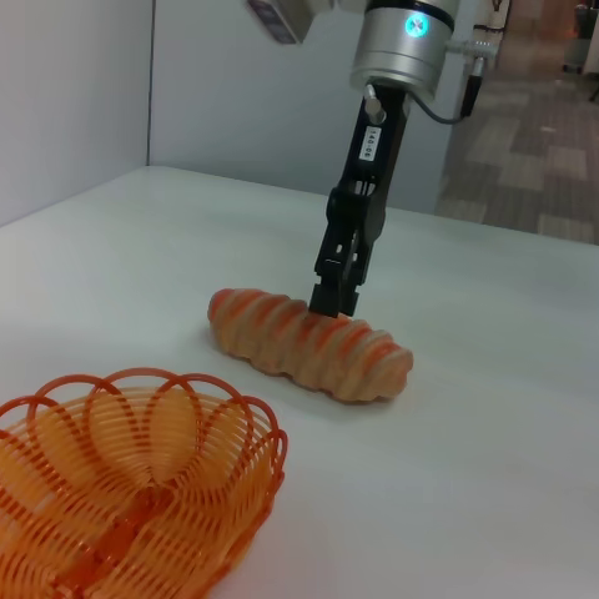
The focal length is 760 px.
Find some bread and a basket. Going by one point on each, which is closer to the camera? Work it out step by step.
Bread: at (348, 361), depth ~ 44.6 cm
Basket: at (127, 492), depth ~ 35.0 cm
Compare the depths: 35.0 < 44.6
Closer: basket
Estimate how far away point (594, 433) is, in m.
0.46
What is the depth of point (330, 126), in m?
0.88
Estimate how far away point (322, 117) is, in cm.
87.7
